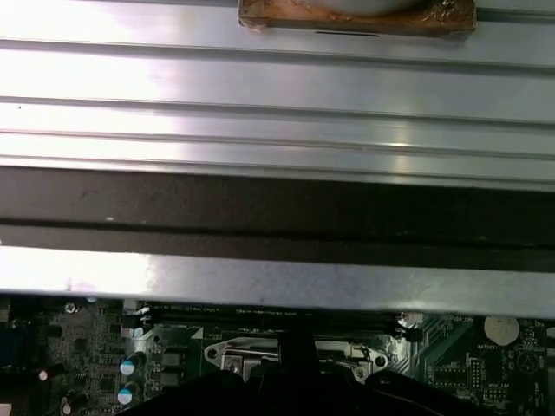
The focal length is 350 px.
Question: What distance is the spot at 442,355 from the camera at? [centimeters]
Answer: 19.3 centimeters from the camera.

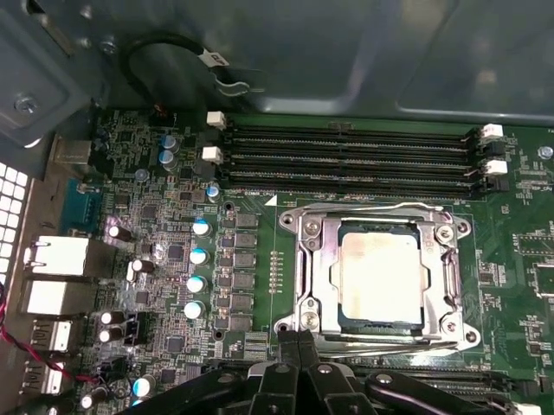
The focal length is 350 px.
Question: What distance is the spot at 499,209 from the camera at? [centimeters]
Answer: 18.7 centimeters from the camera.

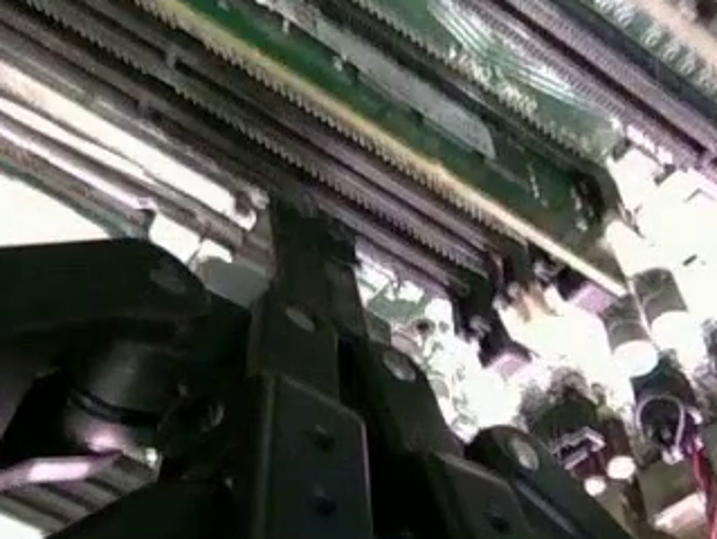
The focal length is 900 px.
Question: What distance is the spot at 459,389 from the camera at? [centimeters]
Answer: 19.8 centimeters from the camera.

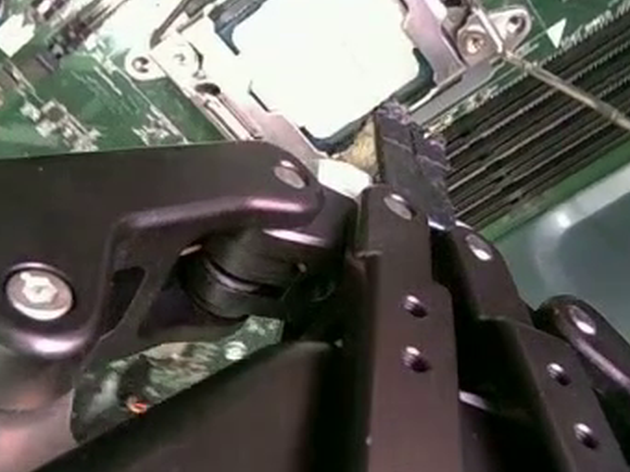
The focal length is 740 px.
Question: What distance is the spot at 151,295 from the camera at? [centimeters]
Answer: 10.1 centimeters from the camera.

